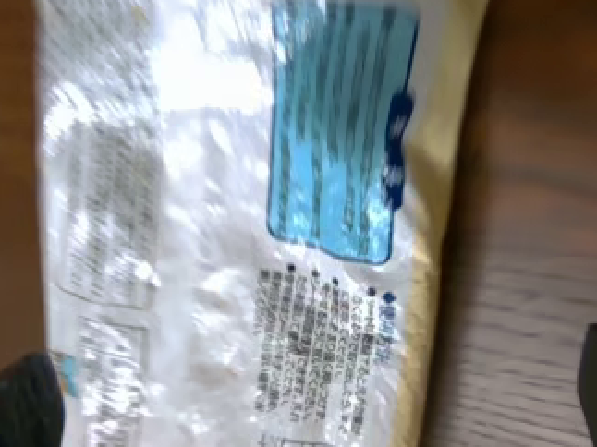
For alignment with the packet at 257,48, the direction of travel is left.
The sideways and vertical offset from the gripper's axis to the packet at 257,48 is 1.0 centimeters left and 4.1 centimeters up.
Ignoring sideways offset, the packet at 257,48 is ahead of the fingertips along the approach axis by 6.2 centimeters.
